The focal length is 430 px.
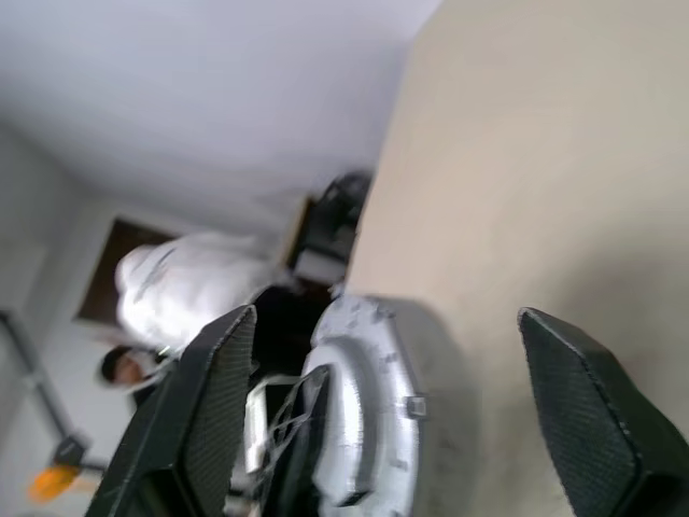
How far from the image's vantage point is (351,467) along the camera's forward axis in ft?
0.390

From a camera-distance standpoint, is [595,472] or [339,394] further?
[339,394]

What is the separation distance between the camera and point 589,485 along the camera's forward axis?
0.073m

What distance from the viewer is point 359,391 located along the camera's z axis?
12.3 cm

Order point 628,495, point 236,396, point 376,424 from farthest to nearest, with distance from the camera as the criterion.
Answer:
point 376,424 → point 236,396 → point 628,495

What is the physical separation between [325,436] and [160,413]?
0.269ft

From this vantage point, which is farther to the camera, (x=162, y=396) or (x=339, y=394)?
(x=339, y=394)

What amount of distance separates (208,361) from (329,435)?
0.074 m

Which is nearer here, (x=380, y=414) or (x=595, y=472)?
(x=595, y=472)

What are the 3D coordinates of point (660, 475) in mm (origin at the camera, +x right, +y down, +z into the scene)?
(47, 32, 61)

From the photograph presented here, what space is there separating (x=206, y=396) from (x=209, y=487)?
0.015 metres

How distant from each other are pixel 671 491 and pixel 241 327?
0.261 ft

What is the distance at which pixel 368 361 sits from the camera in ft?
0.417

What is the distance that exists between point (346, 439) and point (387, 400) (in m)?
0.020

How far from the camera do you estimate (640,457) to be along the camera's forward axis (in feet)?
0.204

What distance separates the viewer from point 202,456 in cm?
6.8

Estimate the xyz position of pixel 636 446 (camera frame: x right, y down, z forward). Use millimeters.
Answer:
(45, 29, 64)

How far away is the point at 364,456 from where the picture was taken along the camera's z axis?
0.117 metres

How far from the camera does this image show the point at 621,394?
2.81 inches

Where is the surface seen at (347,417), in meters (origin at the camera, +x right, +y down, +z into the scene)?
(0.003, 0.048, 0.126)

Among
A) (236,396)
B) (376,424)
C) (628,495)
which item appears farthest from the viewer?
(376,424)

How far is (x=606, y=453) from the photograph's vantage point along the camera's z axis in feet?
0.225
